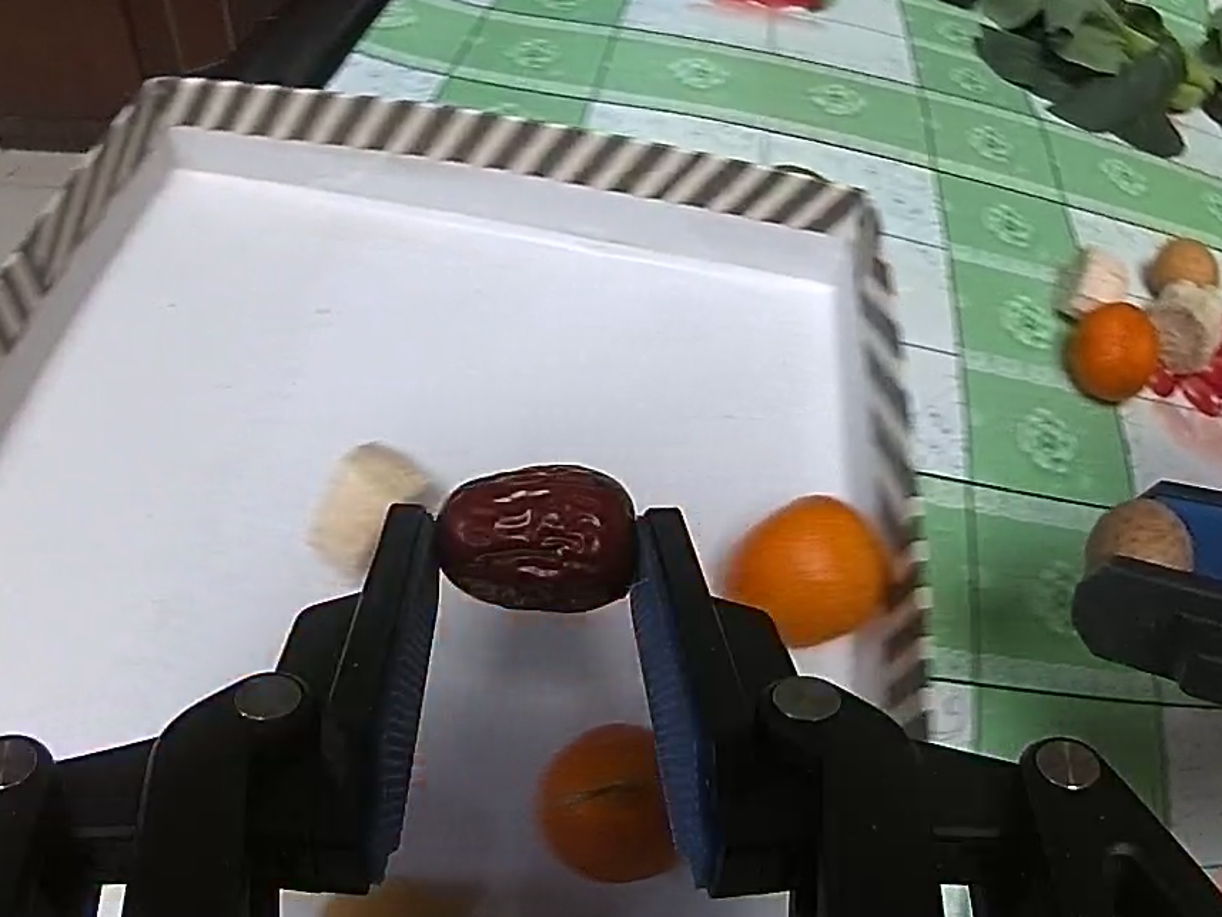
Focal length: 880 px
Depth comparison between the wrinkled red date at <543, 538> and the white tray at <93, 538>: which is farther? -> white tray
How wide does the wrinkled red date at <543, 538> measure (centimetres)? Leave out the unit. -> 2.6
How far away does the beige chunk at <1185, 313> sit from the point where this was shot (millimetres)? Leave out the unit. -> 229
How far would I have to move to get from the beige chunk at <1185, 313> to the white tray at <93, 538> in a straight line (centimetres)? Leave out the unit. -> 32.5
